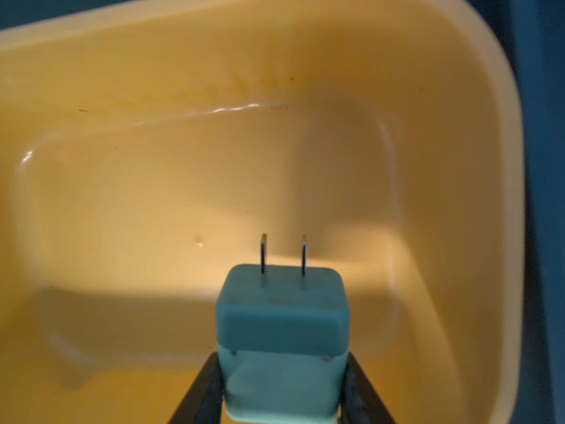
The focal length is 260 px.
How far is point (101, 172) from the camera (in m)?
0.152
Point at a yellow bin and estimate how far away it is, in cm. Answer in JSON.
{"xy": [110, 141], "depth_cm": 14.9}
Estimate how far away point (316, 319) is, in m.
0.074
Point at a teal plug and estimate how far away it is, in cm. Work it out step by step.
Pixel: (283, 307)
Edges: (216, 324), (348, 336)
Size in the image = √((348 - 216)² + (336 - 324)²) = 133 px
Actual size ≈ 3.8 cm
Distance from the camera = focal length × actual size / size in the image = 260 × 3.8 / 133 = 7.4 cm
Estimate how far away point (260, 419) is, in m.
0.082
